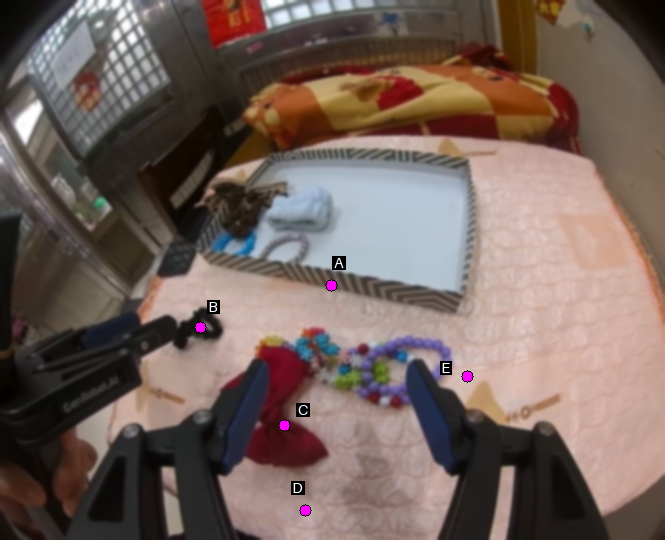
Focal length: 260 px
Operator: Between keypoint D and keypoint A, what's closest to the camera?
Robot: keypoint D
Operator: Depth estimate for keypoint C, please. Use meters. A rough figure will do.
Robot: 0.18
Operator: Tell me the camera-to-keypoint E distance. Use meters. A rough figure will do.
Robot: 0.19
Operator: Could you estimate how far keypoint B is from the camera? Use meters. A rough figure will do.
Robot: 0.26
